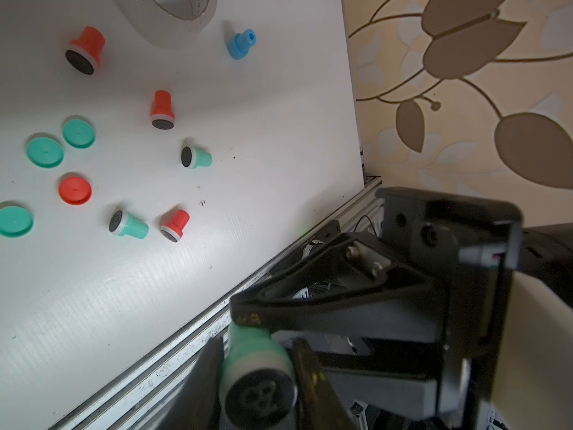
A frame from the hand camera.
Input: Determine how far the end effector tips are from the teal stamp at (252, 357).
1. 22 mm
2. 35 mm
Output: 1
